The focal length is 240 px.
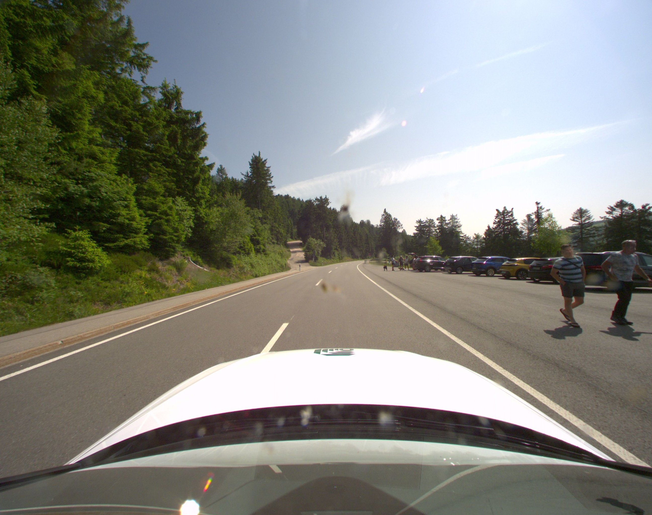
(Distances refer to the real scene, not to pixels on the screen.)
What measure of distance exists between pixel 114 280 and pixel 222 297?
4.02 metres

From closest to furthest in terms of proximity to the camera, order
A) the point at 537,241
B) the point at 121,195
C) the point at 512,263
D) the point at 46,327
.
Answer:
the point at 46,327, the point at 121,195, the point at 512,263, the point at 537,241

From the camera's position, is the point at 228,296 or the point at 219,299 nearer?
the point at 219,299

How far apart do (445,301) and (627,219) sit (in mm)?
78081

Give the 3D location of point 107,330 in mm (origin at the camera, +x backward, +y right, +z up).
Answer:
(-5332, -4881, -1609)

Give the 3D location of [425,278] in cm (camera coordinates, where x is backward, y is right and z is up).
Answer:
(-1662, 646, -151)

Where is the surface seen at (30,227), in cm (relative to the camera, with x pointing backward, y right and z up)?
(-651, -801, 76)

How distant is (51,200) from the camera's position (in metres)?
9.26

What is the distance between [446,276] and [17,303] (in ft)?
65.7

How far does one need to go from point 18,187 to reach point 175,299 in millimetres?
5376

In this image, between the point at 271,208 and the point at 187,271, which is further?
the point at 271,208

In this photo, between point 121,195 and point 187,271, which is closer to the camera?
point 121,195

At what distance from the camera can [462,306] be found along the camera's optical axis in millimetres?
7149

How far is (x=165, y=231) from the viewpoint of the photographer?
14.2 m

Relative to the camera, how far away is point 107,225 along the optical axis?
11.4m

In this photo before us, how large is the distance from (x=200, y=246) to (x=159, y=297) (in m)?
10.4

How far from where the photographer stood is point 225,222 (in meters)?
21.2

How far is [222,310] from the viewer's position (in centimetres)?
749

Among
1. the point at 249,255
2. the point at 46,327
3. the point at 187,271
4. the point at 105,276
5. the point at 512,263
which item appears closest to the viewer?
the point at 46,327

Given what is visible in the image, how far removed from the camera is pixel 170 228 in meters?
14.3

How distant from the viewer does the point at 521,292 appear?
9601mm

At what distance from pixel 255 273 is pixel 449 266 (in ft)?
58.4

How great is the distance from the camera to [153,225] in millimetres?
13583
